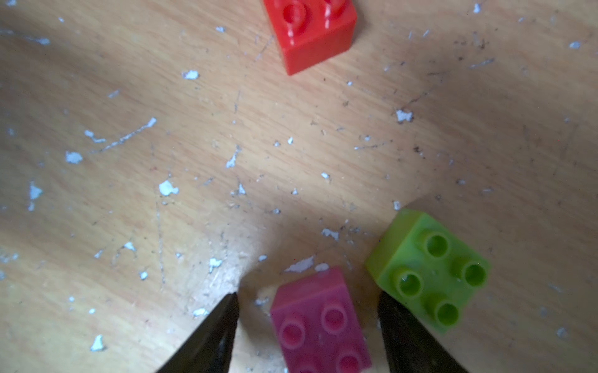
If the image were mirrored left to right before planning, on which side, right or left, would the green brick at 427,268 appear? Left.
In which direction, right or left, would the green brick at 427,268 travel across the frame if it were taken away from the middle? Right.
